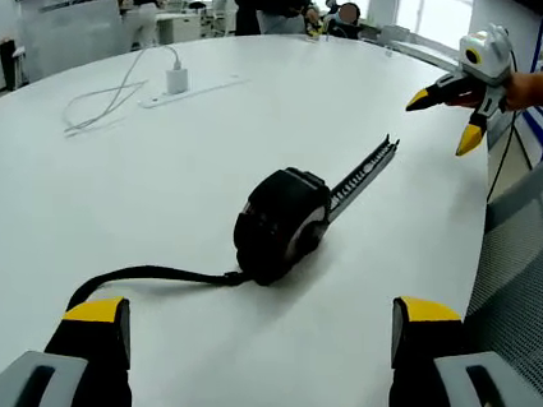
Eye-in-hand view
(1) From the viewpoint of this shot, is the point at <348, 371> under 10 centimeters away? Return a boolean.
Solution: False
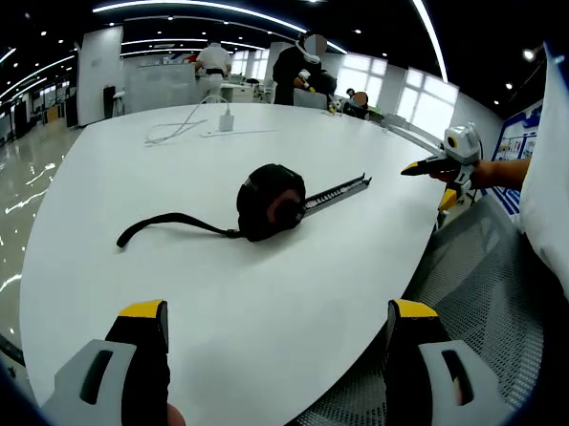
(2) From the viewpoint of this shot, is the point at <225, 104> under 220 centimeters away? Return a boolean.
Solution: True
